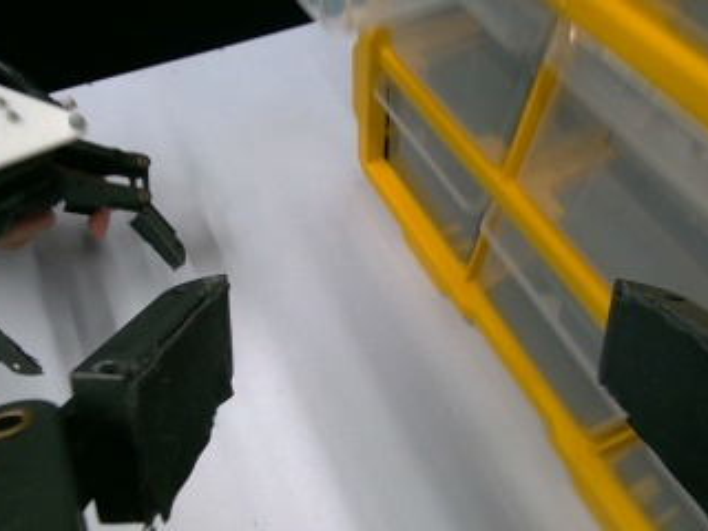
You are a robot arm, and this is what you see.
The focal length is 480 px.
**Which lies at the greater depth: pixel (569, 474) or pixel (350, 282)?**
pixel (350, 282)

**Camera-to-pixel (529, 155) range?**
approx. 212 mm

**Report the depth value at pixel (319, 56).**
approx. 472 mm

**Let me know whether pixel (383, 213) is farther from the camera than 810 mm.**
no

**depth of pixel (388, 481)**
approx. 274 mm

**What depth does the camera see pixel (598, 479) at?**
approx. 250 mm

